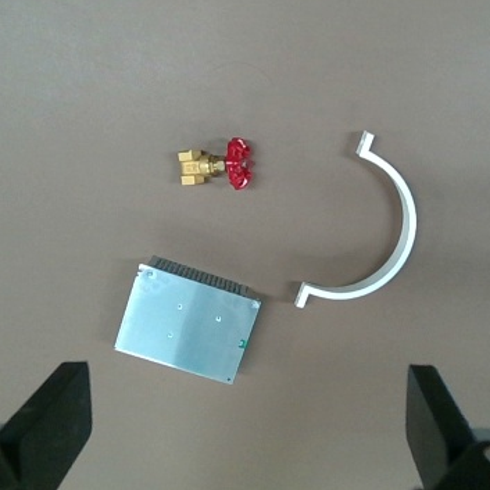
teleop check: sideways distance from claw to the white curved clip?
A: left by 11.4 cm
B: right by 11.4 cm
B: right by 11.4 cm

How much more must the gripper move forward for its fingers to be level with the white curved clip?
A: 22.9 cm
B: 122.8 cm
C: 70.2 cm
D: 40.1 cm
D: 40.1 cm

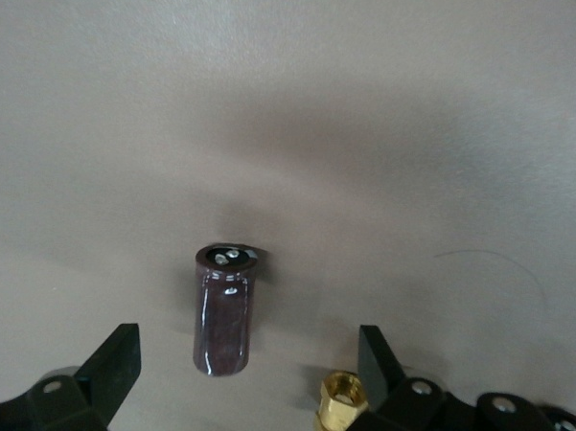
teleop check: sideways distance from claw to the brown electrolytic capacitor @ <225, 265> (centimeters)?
Left by 1.2 cm.

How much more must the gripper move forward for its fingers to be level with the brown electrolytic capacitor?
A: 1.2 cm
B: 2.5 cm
A: 1.2 cm

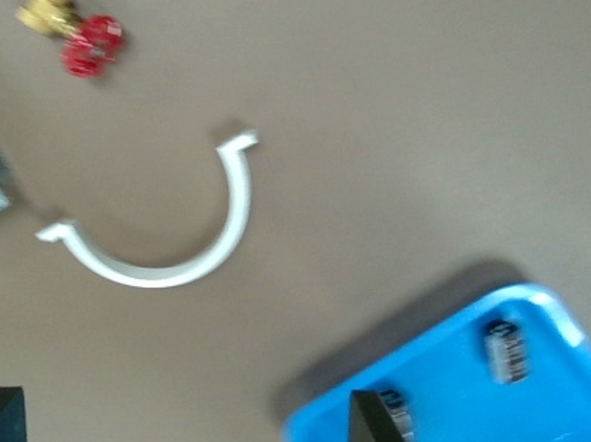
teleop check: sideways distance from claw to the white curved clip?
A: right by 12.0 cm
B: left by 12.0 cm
B: left by 12.0 cm

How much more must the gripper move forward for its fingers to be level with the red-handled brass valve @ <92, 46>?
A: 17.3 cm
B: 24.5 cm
B: 24.5 cm

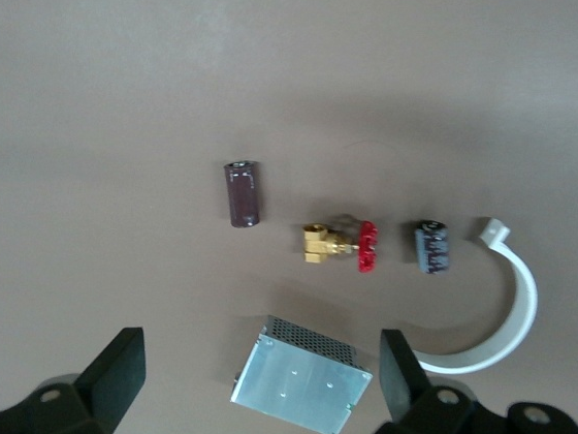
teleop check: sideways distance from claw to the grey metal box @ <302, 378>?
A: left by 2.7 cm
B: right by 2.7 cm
B: right by 2.7 cm

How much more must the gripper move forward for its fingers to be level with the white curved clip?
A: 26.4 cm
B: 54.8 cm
A: 26.4 cm

